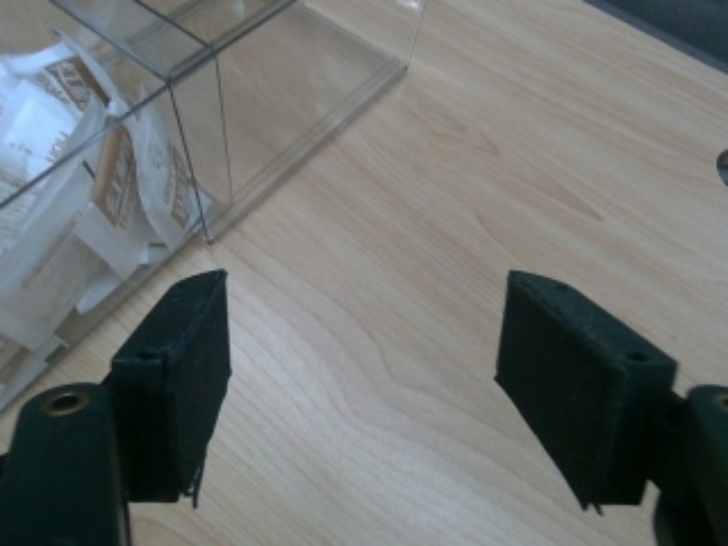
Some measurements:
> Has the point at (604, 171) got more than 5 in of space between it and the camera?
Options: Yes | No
Yes
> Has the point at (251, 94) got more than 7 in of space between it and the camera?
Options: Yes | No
Yes
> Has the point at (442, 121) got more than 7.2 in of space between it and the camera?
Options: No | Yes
Yes
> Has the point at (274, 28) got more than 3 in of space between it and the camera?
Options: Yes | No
Yes
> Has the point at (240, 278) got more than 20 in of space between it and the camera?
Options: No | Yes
No
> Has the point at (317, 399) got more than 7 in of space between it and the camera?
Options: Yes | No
Yes
